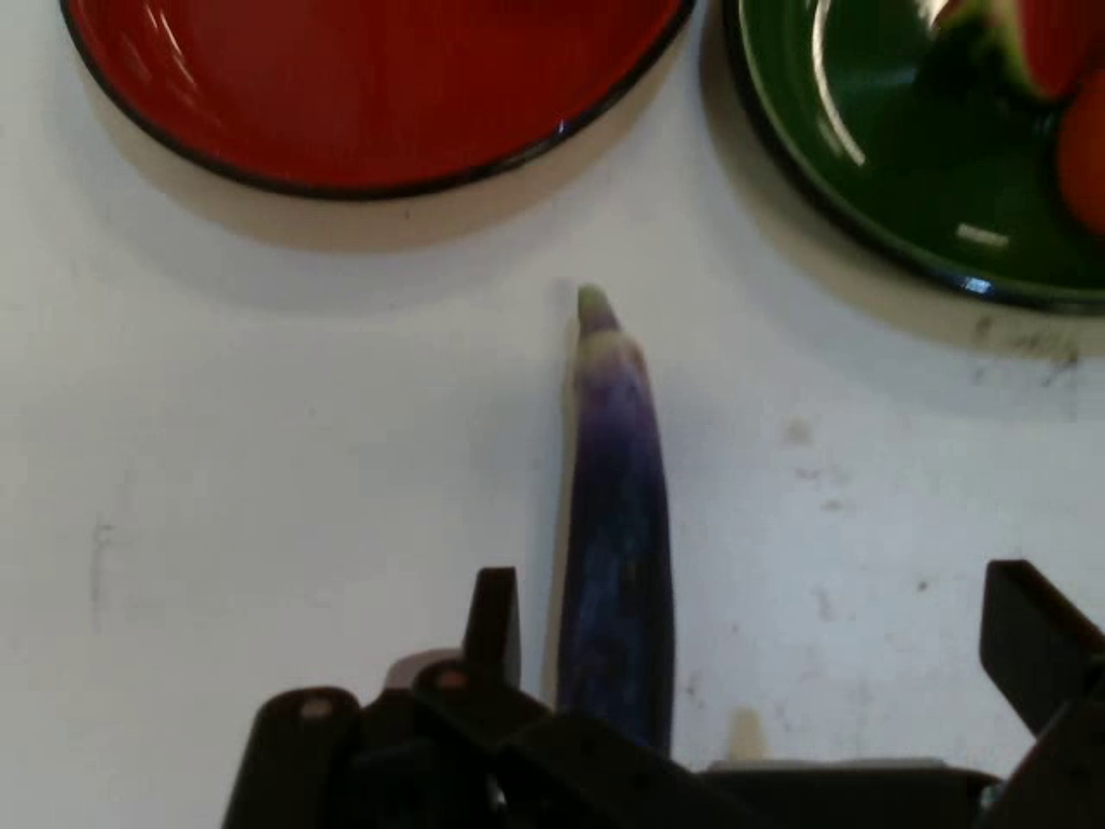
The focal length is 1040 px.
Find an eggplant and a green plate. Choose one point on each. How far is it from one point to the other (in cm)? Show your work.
Eggplant: pixel (615, 553), depth: about 31.2 cm
Green plate: pixel (864, 175), depth: about 37.1 cm
Gap in the image plane: about 15.6 cm
Depth gap = 37.1 - 31.2 = 5.9 cm
Distance = sqrt(gap in the image plane^2 + depth gap^2) = sqrt(15.6^2 + 5.9^2) = 16.7 cm
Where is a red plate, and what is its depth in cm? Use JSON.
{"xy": [258, 139], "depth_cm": 39.6}
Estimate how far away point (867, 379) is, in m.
0.355
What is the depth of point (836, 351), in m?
0.358
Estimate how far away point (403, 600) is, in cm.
34.8
